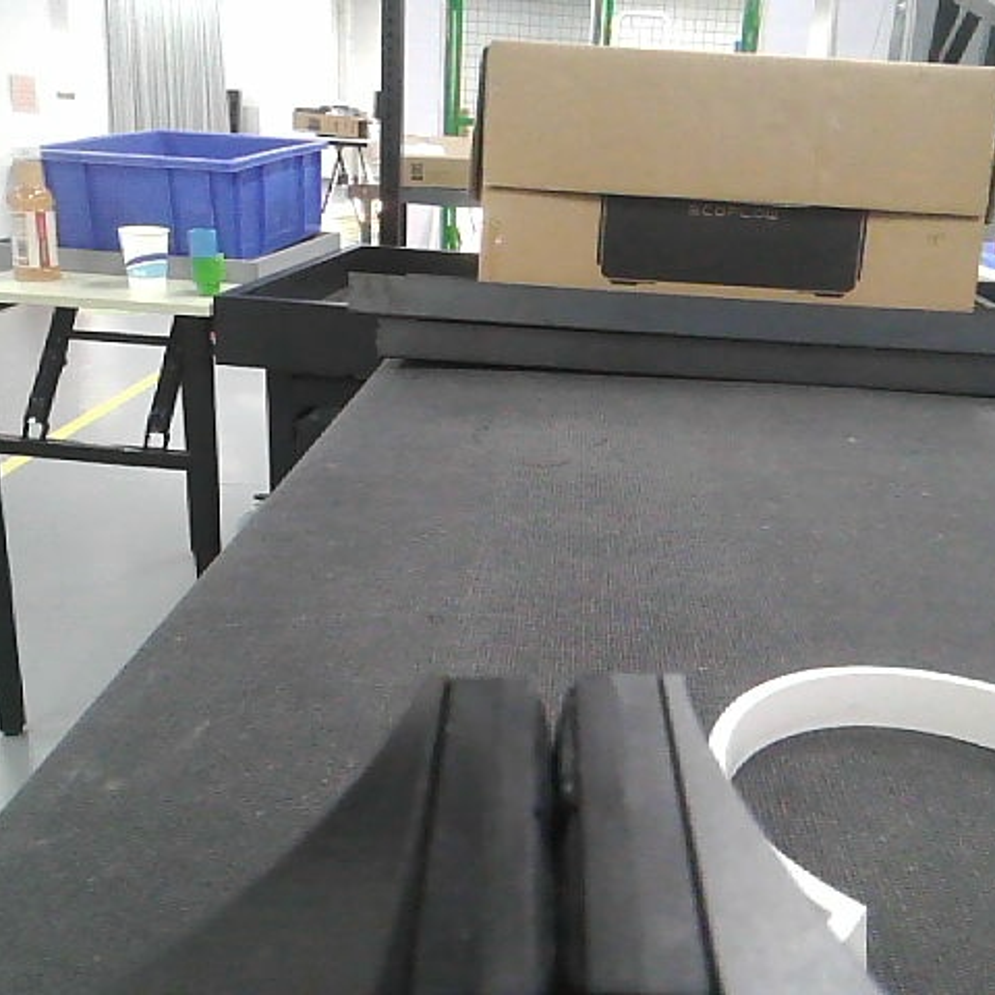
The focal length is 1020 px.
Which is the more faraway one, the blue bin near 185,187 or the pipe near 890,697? blue bin
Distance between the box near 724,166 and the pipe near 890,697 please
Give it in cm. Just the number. 63
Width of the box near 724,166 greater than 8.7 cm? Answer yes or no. yes
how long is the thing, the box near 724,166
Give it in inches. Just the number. 19
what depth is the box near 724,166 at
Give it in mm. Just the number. 936
